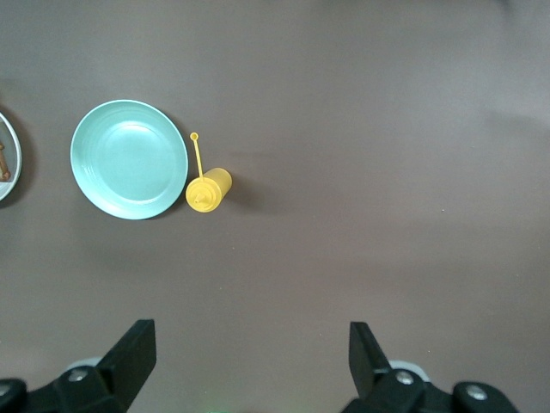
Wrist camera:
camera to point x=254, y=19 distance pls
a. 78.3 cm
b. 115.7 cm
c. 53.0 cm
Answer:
c. 53.0 cm
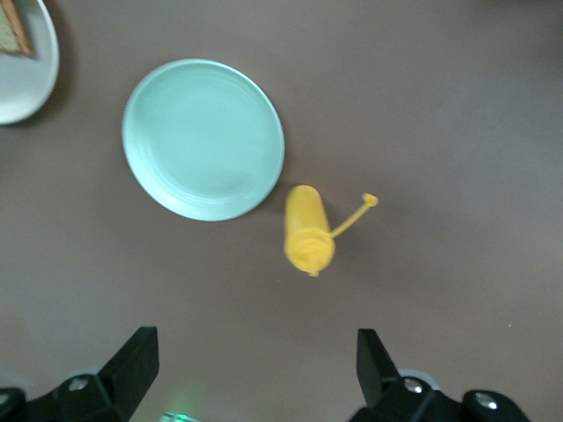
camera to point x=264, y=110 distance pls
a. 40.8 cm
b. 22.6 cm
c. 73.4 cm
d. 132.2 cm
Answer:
a. 40.8 cm
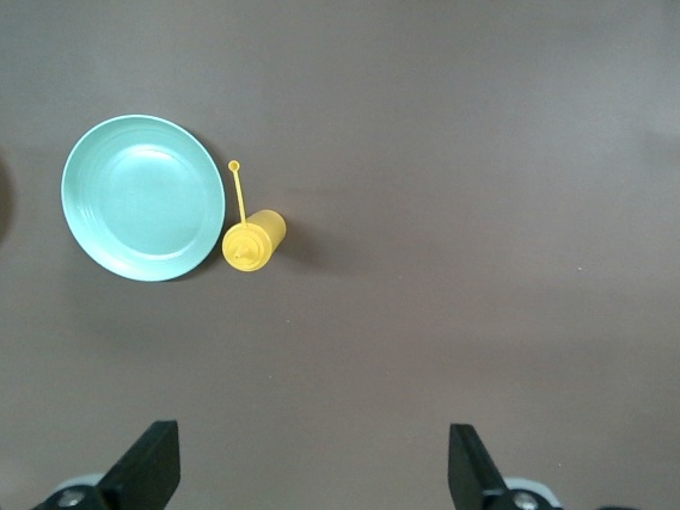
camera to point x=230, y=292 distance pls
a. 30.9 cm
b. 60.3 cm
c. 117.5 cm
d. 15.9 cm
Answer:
b. 60.3 cm
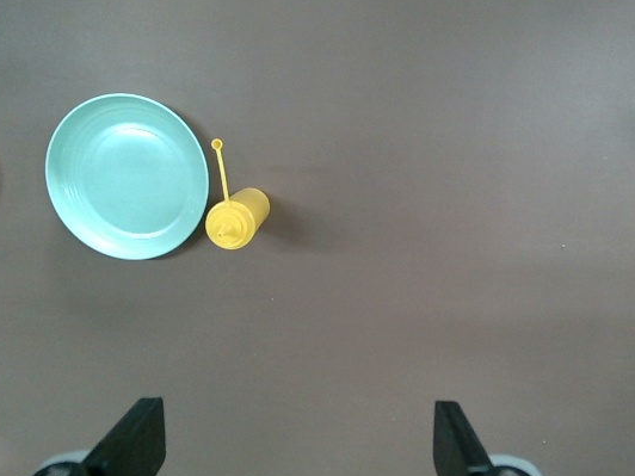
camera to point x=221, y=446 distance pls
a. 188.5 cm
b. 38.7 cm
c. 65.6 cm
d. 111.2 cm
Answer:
c. 65.6 cm
